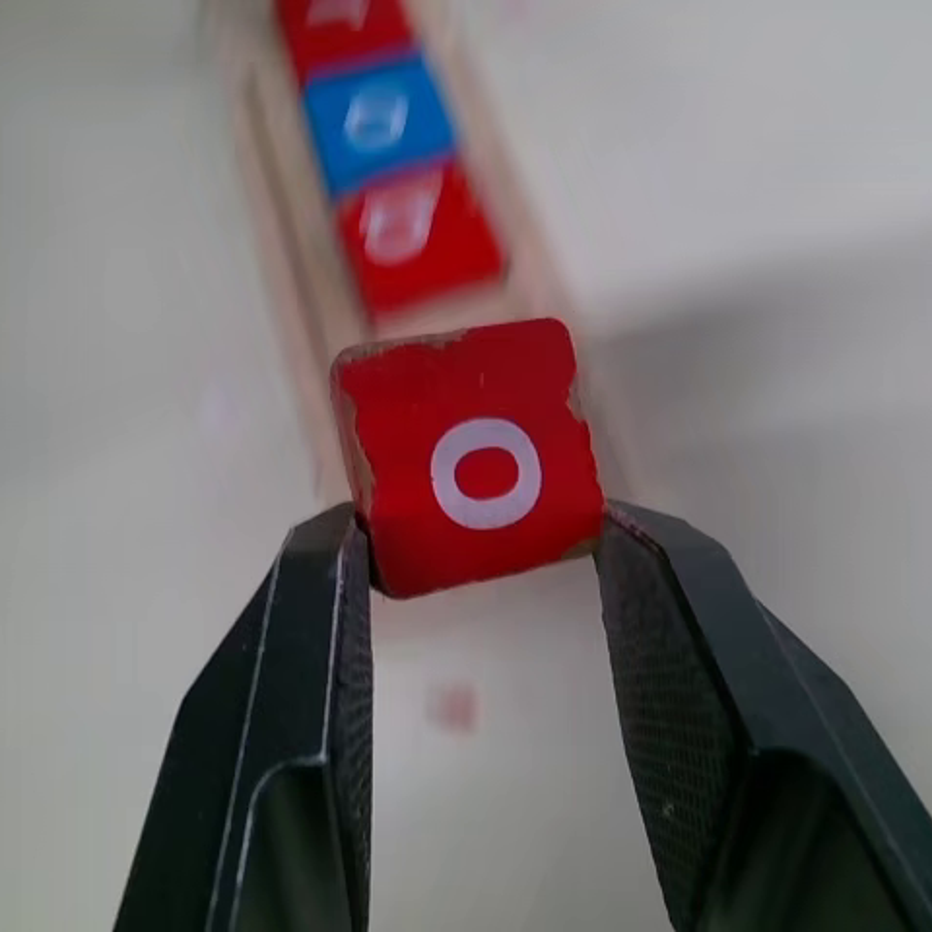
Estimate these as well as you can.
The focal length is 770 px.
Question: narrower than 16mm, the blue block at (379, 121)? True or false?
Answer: false

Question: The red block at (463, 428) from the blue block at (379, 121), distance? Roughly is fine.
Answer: around 111mm

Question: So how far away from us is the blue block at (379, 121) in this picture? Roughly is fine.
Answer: around 177mm

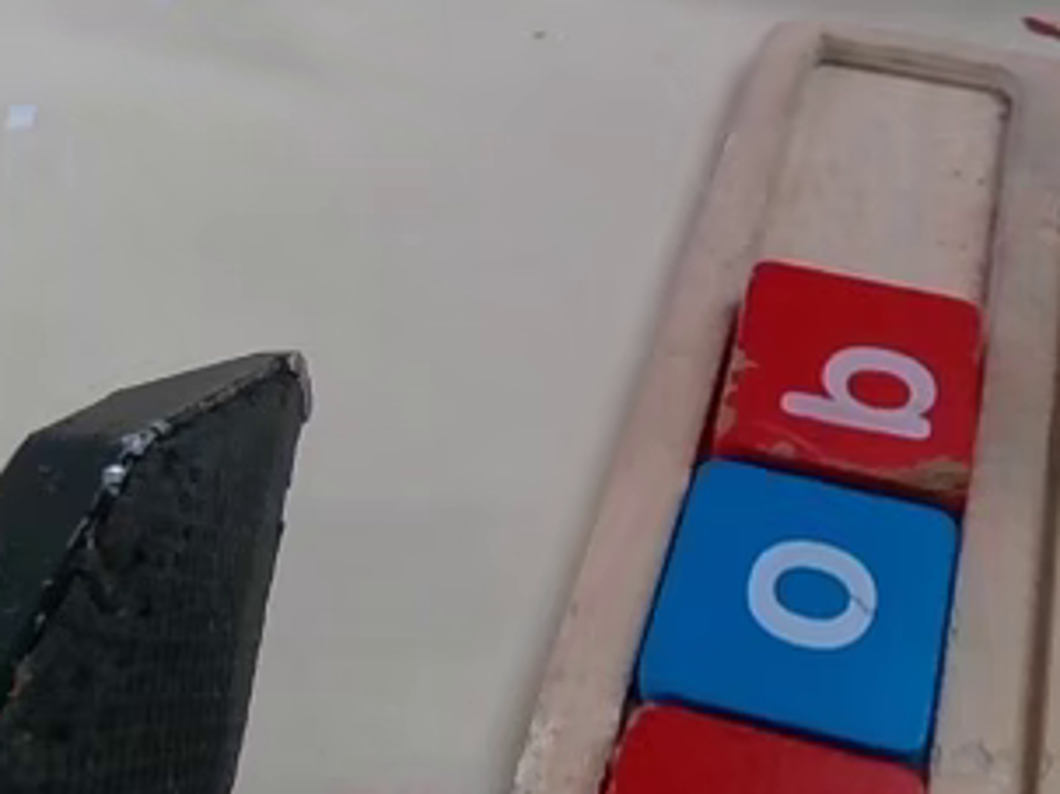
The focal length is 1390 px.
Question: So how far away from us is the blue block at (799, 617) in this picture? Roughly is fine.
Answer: around 147mm

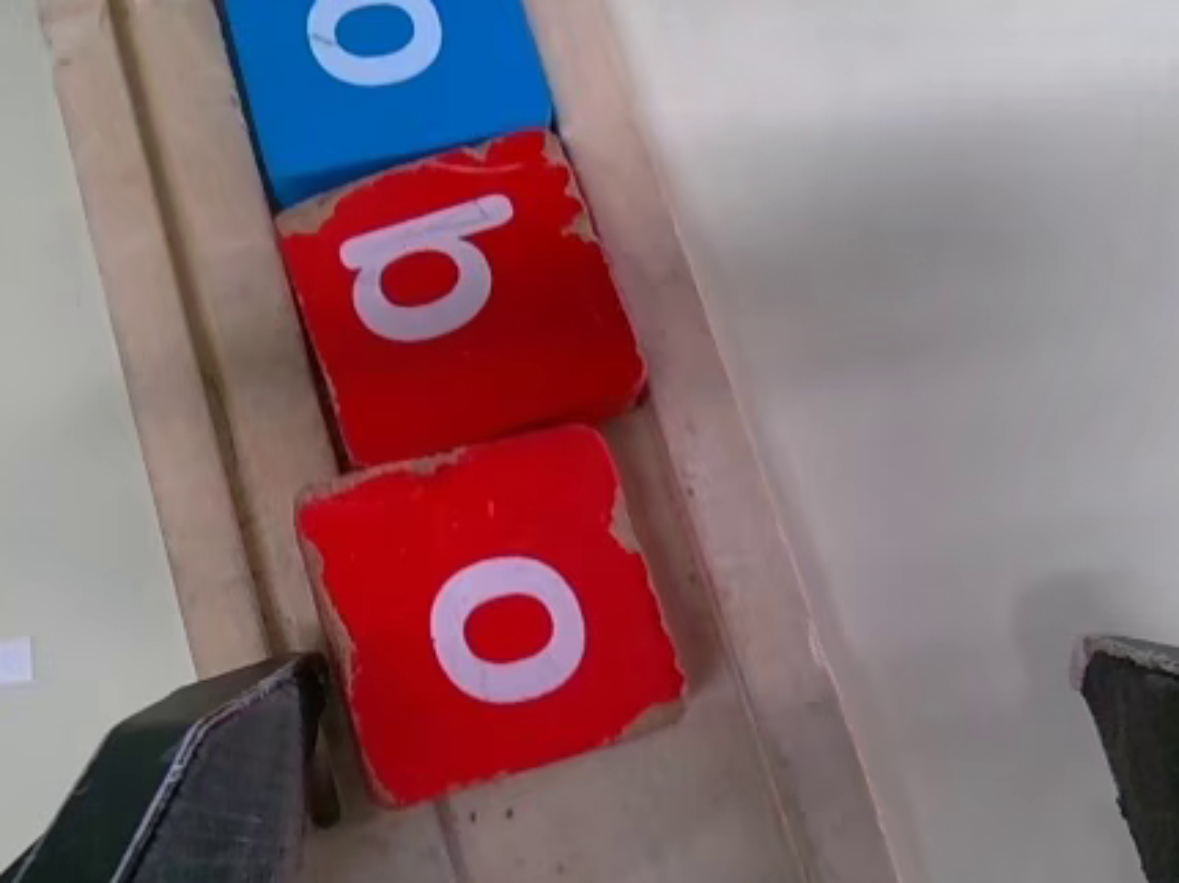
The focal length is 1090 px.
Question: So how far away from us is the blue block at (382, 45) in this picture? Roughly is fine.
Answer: around 114mm

